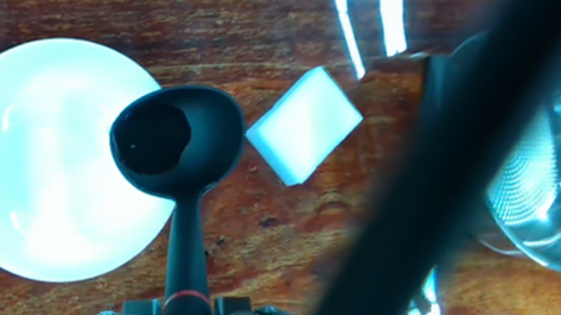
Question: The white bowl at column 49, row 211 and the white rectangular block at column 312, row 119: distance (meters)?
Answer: About 0.267 meters apart.

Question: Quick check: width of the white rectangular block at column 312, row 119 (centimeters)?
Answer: My estimate is 7.3 centimeters.

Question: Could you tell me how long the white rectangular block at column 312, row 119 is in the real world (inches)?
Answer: It comes to about 4.2 inches.

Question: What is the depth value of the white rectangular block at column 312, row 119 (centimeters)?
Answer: About 61.8 centimeters from the camera.

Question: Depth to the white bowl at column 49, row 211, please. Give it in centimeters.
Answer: Roughly 53.7 centimeters from the viewpoint.

